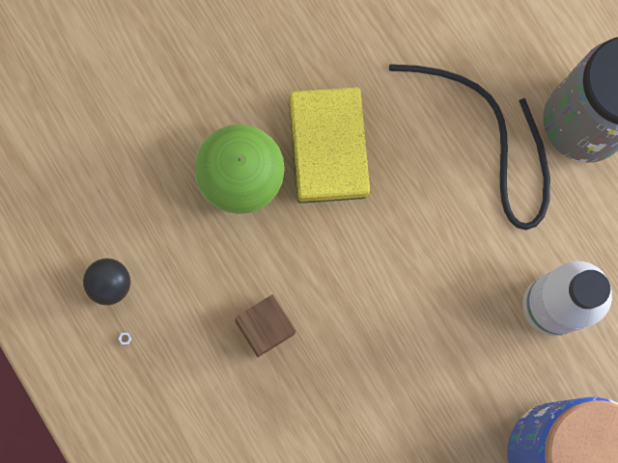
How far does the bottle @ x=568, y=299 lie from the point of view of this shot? 1.015 meters
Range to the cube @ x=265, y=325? 1.062 meters
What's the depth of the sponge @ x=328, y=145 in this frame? 1.101 meters
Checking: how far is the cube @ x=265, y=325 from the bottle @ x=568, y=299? 0.248 meters
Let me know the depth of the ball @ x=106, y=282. 1.057 meters
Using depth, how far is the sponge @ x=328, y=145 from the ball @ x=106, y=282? 0.223 meters
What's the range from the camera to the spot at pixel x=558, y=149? 1.133 meters
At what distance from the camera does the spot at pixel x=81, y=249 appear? 1.100 meters
